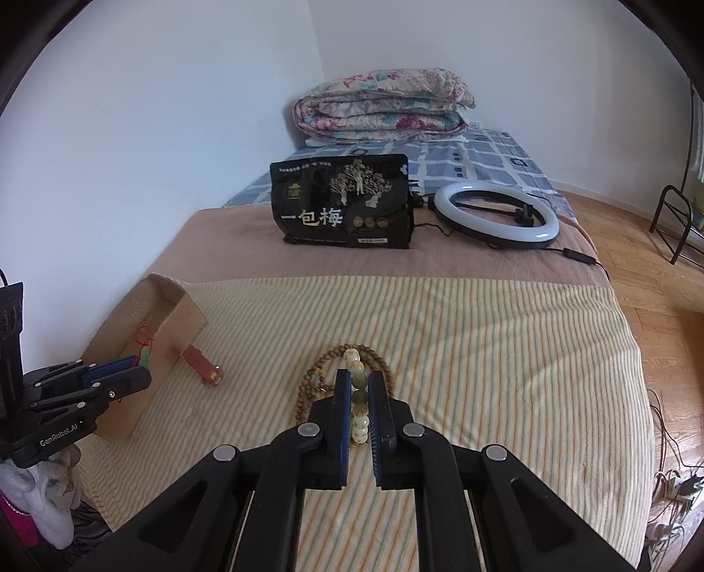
pixel (502,412) camera depth ... 22 cm
pixel (237,151) depth from viewpoint ... 77 cm
farther from lens, pixel (228,284) or pixel (354,133) ... pixel (354,133)
camera range to pixel (183,105) ... 50 cm
pixel (228,284) to pixel (332,211) straight line ... 21 cm
pixel (522,211) z-depth ... 42 cm
pixel (332,211) z distance from camera ... 42 cm
